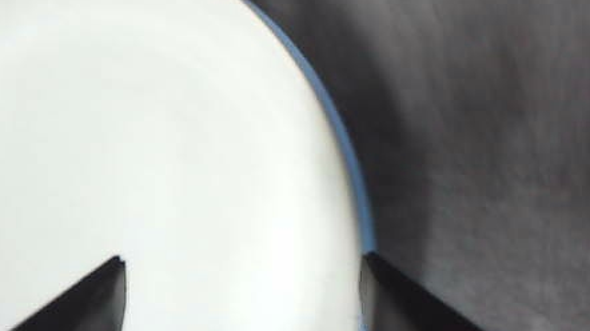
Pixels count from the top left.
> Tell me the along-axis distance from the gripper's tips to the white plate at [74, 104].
115 mm.
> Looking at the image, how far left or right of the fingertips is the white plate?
Left 65 mm.
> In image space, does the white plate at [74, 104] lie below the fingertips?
No.
